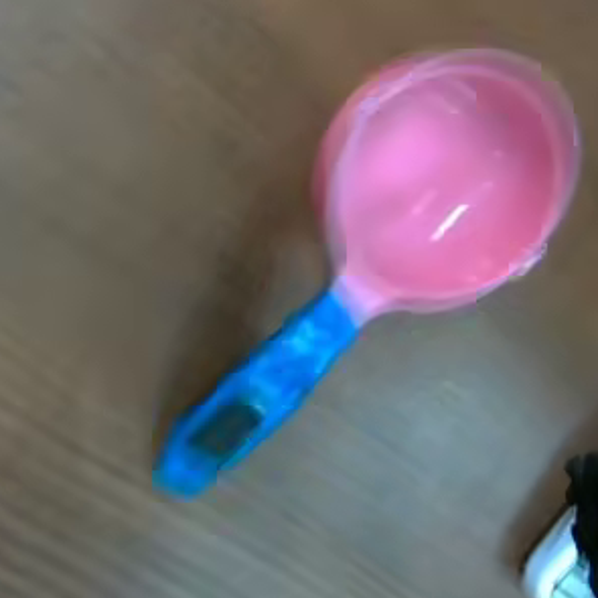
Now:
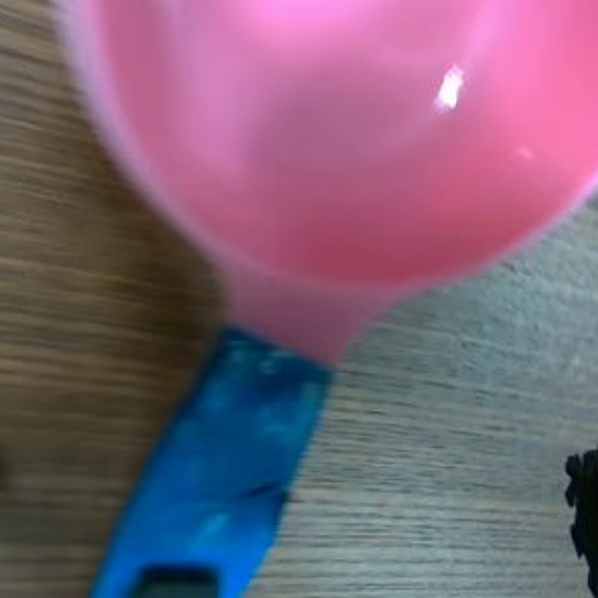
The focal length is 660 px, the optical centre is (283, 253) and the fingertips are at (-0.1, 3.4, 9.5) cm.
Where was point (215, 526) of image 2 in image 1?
[270, 392]
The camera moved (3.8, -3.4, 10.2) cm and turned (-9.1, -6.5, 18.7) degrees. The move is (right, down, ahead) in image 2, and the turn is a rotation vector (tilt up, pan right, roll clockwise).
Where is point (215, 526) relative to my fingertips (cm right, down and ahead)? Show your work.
Same point in image 1: (270, 392)
Lens distortion: small
With the camera's turn undone = (270, 392) rotated by (9.1, 6.5, -18.7) degrees = (371, 272)
Shift in y = 272 - 526 = -254 px
Pixels from centre = 272 - 253 = 19 px
Depth = (focal length × move down - pixels from centre × move ahead) / shift = (660 × (-3.4) - 19 × 10.2) / (-254) = (-2244 - 193.8) / (-254) = -2437.8 / (-254) = 9.6 cm
Right of the camera = (x - centre x) × depth / focal length = (215 - 283) × 9.6 / 660 = -1.0 cm
Down from the camera = (y - centre y) × depth / focal length = (526 - 253) × 9.6 / 660 = 4.0 cm
Offset = (right, down, depth) - fingertips = (-1.0, 4.0, 9.6) - (-0.1, 3.4, 9.5) = (-0.9, 0.6, 0.1) cm
Between the fingers? yes
